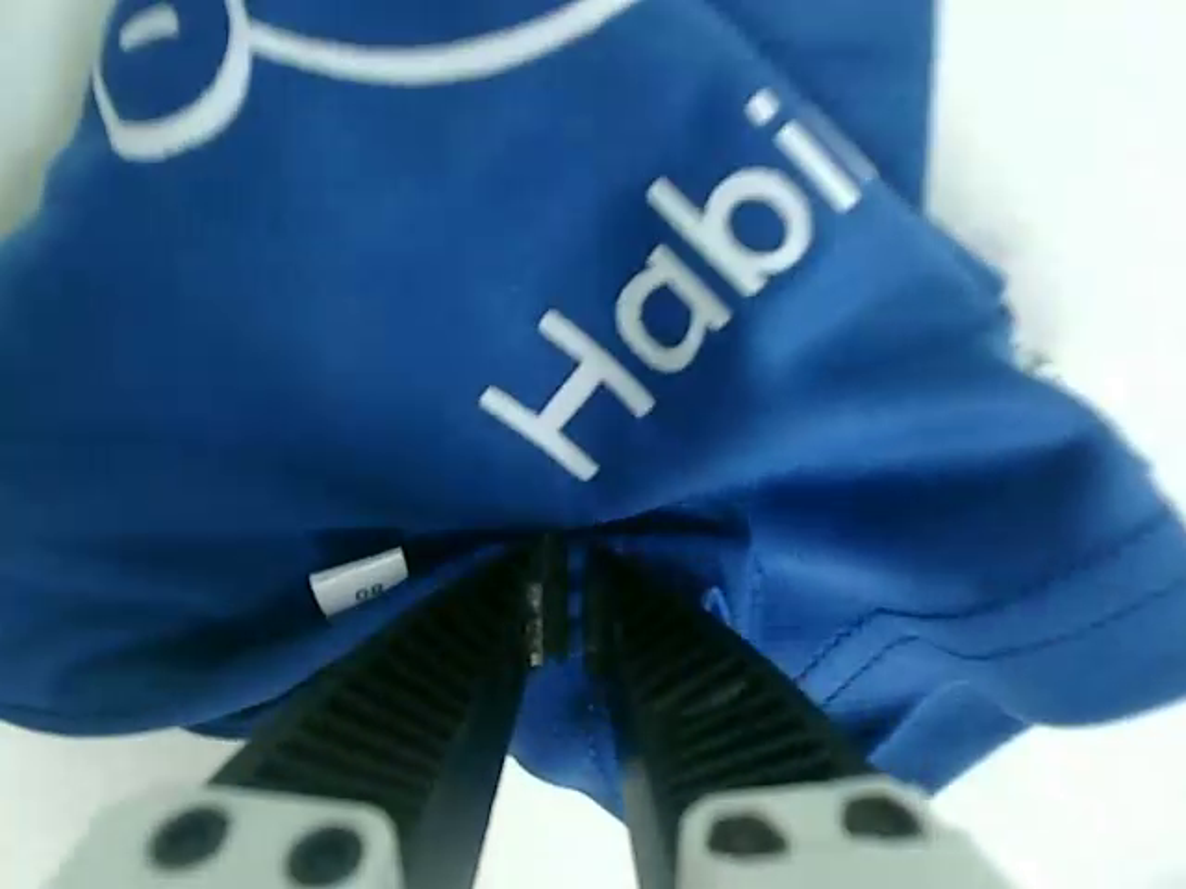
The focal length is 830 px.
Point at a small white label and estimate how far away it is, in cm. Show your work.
Location: (356, 586)
Edge pixels: (313, 598), (407, 567)
Span in the image = sqrt((407 - 313)^2 + (598 - 567)^2) = 99 px
Physical span ≈ 1.6 cm
Depth = focal length * physical span / span in the image = 830 * 1.6 / 99 = 13.4 cm
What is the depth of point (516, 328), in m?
0.12
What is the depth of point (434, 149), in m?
0.11
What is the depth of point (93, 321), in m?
0.12
